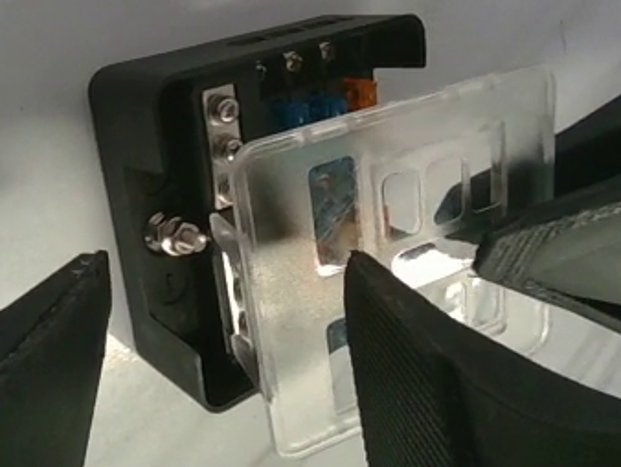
### Pixel 467,148 — depth?
Pixel 467,148 lies at roughly 180 mm from the camera.

### Looking at this photo, what's the depth of pixel 285,83?
Measured from the camera, pixel 285,83 is 181 mm away.

### From where this photo was taken, how far away is pixel 63,79?
The distance between the lens and pixel 63,79 is 165 mm.

### distance camera pixel 552,398
Pixel 552,398 has a depth from the camera of 80 mm.

### Is pixel 83,431 less than 200 mm from the camera?
Yes.

